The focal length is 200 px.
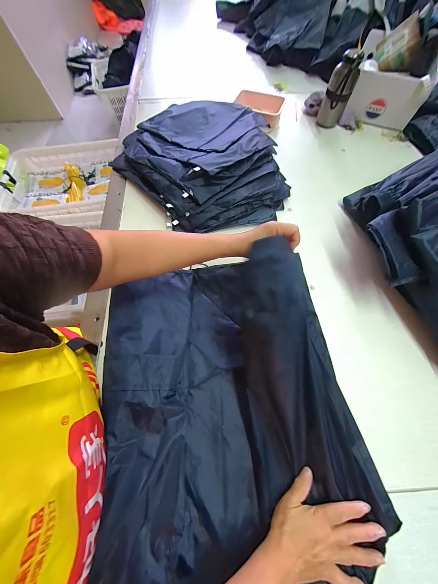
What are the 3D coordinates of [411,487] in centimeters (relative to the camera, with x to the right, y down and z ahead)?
(31.0, 31.5, 32.1)

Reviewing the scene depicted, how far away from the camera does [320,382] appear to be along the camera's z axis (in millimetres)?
320

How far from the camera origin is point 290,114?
0.71 m

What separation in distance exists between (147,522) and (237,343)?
0.29 metres

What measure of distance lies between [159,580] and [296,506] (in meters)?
0.20

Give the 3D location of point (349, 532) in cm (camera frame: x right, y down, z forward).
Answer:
(18.4, 34.0, 28.2)

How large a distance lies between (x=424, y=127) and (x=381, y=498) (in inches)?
39.10

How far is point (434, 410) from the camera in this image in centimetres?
36.1

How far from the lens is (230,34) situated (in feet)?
3.90

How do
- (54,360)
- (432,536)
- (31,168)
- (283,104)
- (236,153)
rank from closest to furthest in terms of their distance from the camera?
(54,360) < (432,536) < (236,153) < (283,104) < (31,168)

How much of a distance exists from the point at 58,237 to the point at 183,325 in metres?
0.25

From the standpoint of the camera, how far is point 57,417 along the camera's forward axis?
0.641ft

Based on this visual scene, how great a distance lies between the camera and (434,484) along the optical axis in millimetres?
322

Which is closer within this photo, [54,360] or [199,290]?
[54,360]

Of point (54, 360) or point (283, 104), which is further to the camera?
point (283, 104)

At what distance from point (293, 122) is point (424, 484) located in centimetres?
101.3

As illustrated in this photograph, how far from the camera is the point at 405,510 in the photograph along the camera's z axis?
31.5 cm

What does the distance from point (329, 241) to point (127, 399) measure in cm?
55.1

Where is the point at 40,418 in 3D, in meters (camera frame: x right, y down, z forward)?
(-0.162, 0.114, 0.180)

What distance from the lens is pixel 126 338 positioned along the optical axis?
14.65 inches

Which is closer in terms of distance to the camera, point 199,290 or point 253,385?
point 253,385

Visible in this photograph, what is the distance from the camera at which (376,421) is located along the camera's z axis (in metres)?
0.34

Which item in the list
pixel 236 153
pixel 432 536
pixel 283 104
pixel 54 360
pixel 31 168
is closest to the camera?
pixel 54 360
